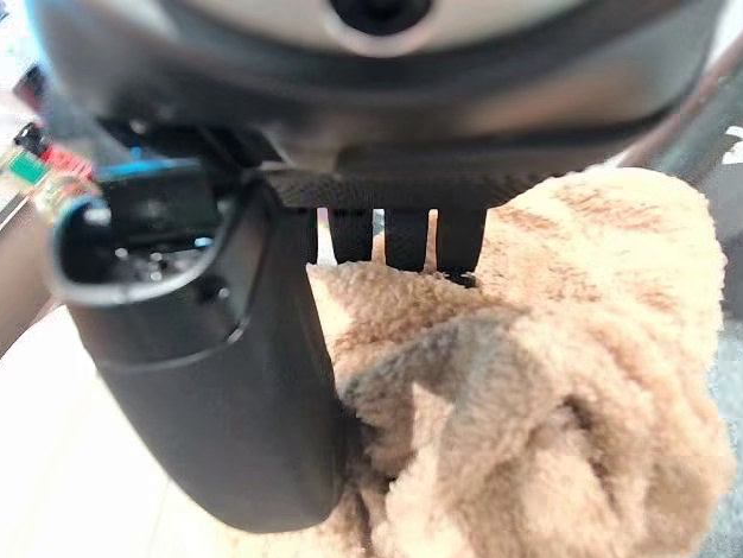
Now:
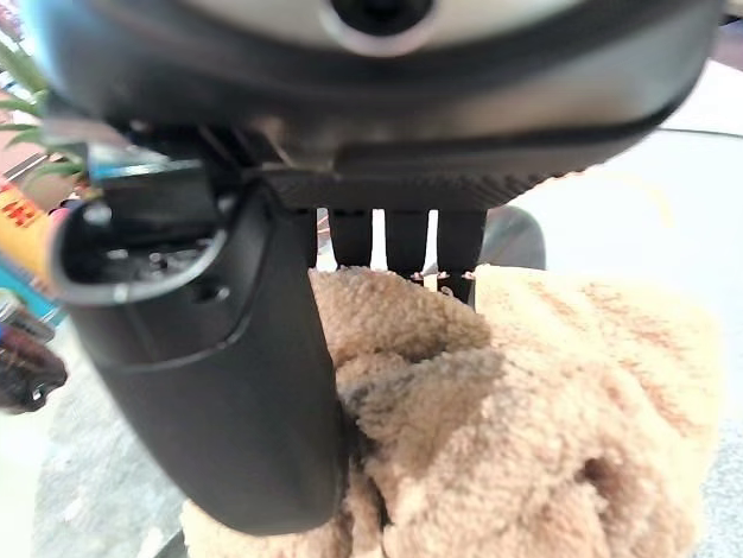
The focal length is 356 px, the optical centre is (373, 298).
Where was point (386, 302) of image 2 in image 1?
moved
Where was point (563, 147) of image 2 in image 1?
on the gripper
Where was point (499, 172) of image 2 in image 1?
on the gripper
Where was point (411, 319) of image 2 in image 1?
moved
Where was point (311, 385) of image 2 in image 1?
on the gripper
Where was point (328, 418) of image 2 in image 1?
on the gripper
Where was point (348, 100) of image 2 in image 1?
on the gripper
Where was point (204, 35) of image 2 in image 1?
on the gripper
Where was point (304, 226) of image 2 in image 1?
on the gripper
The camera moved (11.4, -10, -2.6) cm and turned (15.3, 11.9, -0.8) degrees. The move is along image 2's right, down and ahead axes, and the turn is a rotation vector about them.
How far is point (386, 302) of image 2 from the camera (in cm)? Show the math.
Match in image 1: it moved, so can't triangulate
Depth ≈ 9.7 cm
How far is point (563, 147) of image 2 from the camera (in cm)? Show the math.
Match in image 1: it moves with the camera, so can't triangulate
Depth ≈ 5.1 cm
